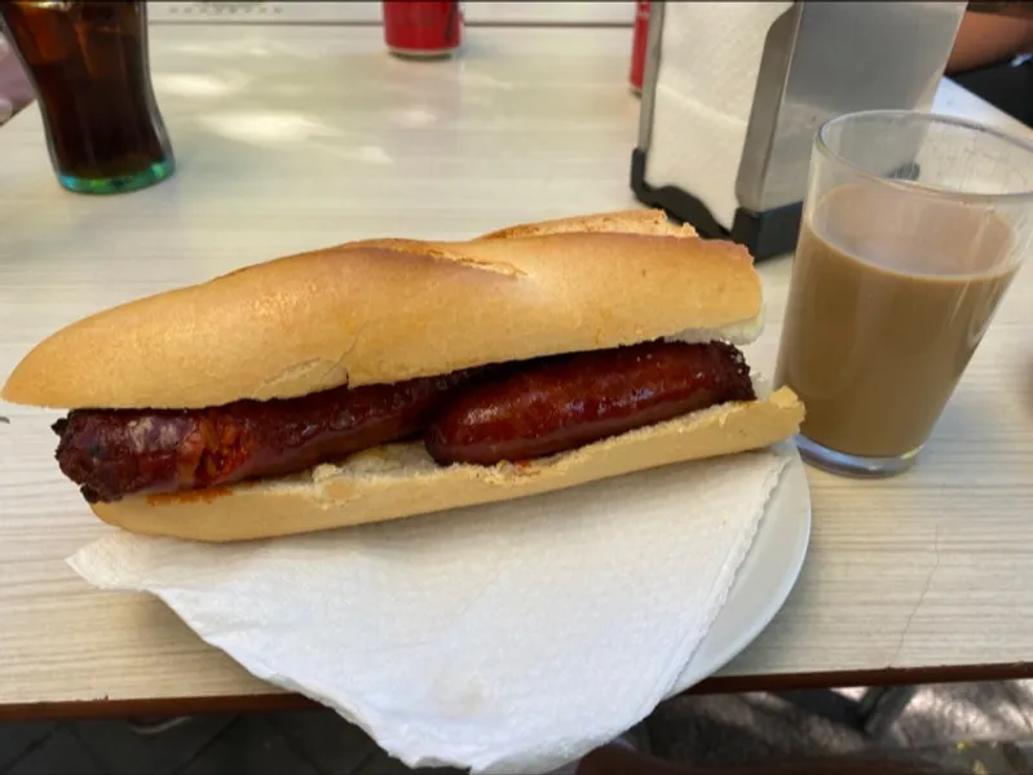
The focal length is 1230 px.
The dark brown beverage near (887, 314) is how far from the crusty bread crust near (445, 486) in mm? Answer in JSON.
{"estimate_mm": 135}
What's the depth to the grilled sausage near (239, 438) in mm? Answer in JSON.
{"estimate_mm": 326}
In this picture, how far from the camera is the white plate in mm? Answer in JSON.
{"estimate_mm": 323}
